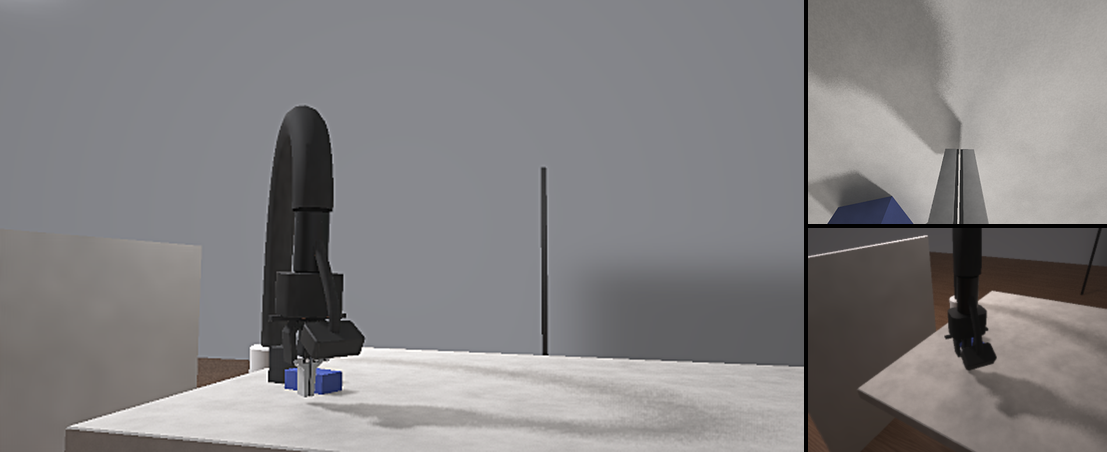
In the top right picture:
In camera coordinates, the spot at column 871, row 35 has a depth of 2.5 in.
The spot at column 1062, row 93 lies at a distance from the spot at column 947, row 129 of about 2.0 in.
Along the camera's viewing axis, the spot at column 898, row 39 is 2.6 in out.
Taking depth into account, the spot at column 840, row 55 and the spot at column 937, row 61 are 1.5 in apart.
distance from the spot at column 871, row 35 to the spot at column 898, row 39 is roughly 0.4 in
